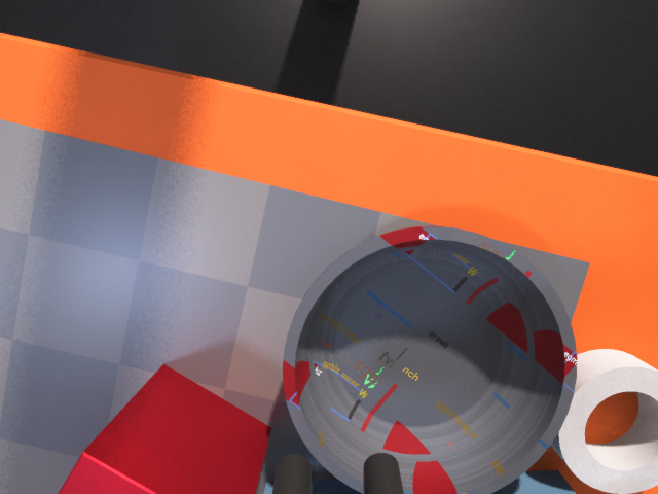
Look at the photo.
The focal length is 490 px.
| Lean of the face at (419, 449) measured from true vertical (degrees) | 45 |
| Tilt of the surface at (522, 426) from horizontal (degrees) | 69 |
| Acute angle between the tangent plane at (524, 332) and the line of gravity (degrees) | 42 |
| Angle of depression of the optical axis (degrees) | 82 |
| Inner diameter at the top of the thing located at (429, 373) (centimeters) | 9.5 |
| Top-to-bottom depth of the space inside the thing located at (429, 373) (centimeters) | 2.5 |
